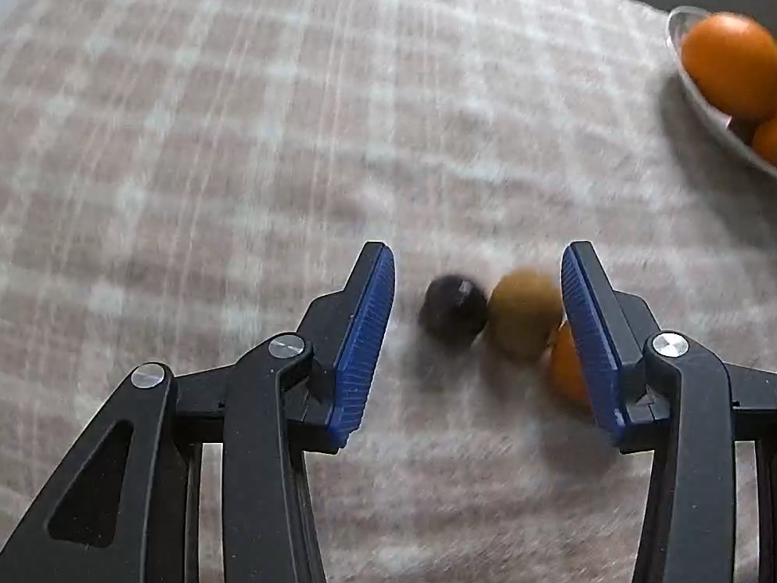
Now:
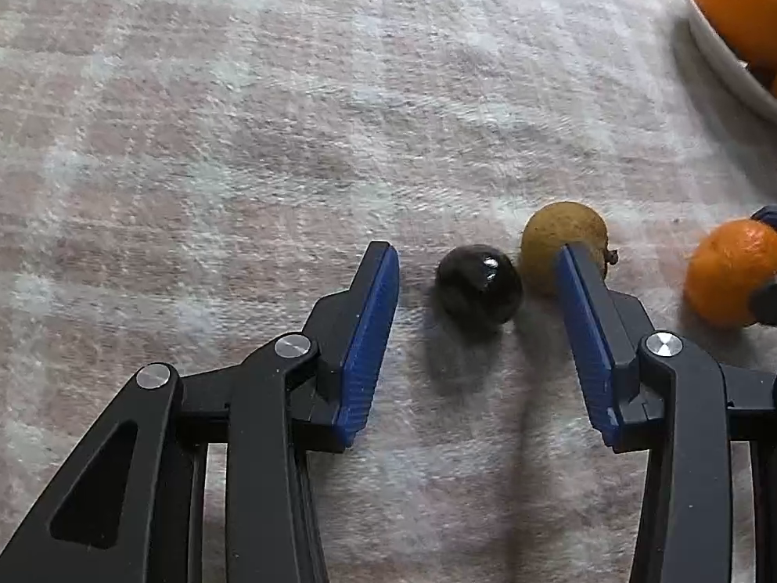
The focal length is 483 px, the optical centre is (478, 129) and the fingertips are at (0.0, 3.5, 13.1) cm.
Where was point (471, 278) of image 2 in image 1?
[454, 297]
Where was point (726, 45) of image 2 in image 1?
[708, 103]
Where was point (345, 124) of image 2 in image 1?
[361, 176]
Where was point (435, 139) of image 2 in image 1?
[434, 191]
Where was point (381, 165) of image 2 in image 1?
[389, 212]
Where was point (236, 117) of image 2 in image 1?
[274, 169]
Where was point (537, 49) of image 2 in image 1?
[530, 112]
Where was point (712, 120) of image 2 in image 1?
[693, 171]
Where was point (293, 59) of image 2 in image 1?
[320, 120]
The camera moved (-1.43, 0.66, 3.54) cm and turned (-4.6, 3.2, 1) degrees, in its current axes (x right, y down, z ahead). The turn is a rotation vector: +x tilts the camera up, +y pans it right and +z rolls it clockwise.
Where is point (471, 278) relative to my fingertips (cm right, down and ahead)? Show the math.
Same point in image 1: (454, 297)
Lens distortion: small
Without the rotation = (454, 297) rotated by (4.6, -3.2, -1) degrees = (430, 256)
Shift in x = 430 - 471 = -41 px
Pixels from centre = 430 - 478 = -48 px
Depth = (focal length * move right - pixels from centre * move ahead) / shift = (483 * (-1.43) - (-48) * 3.54) / (-41) = (-690.69 - (-169.92)) / (-41) = -520.77 / (-41) = 12.7 cm
Right of the camera = (x - centre x) * depth / focal length = (471 - 478) * 12.7 / 483 = -0.2 cm
Down from the camera = (y - centre y) * depth / focal length = (278 - 129) * 12.7 / 483 = 3.9 cm
From the fingertips = (right, down, depth) - fingertips = (-0.2, 3.9, 12.7) - (0.0, 3.5, 13.1) = (-0.2, 0.4, -0.4) cm
Between the fingers? yes
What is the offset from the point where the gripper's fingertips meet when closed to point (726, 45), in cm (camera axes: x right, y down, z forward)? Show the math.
Same point in image 1: (708, 103)
Lens distortion: too large to triangulate
Estimated depth: about 23.9 cm
Right of the camera: about 13.7 cm
Down from the camera: about -4.7 cm
From the fingertips = (right, down, depth) - fingertips = (13.7, -4.7, 23.9) - (0.0, 3.5, 13.1) = (13.7, -8.2, 10.8) cm
Between the fingers? no
